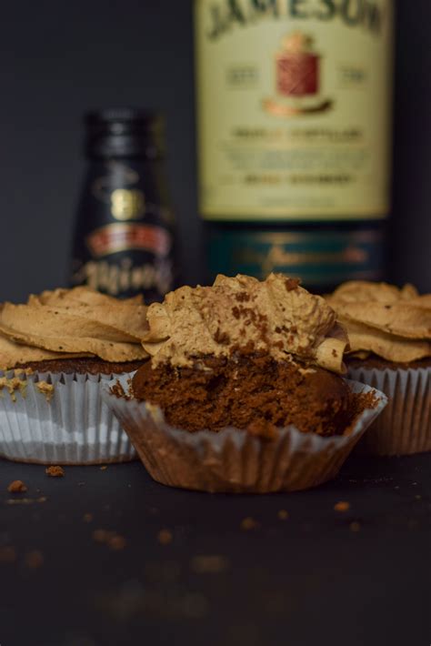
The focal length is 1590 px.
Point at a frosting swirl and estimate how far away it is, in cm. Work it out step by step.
Pixel: (245, 323)
Endpoints: (148, 321), (343, 330)
Size in pixels = √((343 − 148)² + (330 − 321)²) = 195 px
Real size ≈ 5.2 cm
Depth = focal length × real size ÷ size in pixels = 1590 × 5.2 ÷ 195 = 42.4 cm
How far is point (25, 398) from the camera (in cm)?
44.8
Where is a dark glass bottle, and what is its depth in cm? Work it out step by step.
Pixel: (125, 206)
Endpoints: (124, 108), (125, 296)
Size in pixels = √((125 − 124)² + (296 − 108)²) = 188 px
Real size ≈ 7.0 cm
Depth = focal length × real size ÷ size in pixels = 1590 × 7.0 ÷ 188 = 59.2 cm
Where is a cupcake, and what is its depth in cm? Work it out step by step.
Pixel: (243, 388)
Endpoints: (104, 388), (382, 397)
Size in pixels = √((382 − 104)² + (397 − 388)²) = 278 px
Real size ≈ 7.4 cm
Depth = focal length × real size ÷ size in pixels = 1590 × 7.4 ÷ 278 = 42.3 cm
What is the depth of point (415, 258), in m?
0.693
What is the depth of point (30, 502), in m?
0.418
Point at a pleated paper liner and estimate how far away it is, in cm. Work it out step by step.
Pixel: (236, 450)
Endpoints: (133, 442), (345, 456)
Size in pixels = √((345 − 133)² + (456 − 442)²) = 212 px
Real size ≈ 5.6 cm
Depth = focal length × real size ÷ size in pixels = 1590 × 5.6 ÷ 212 = 42.0 cm
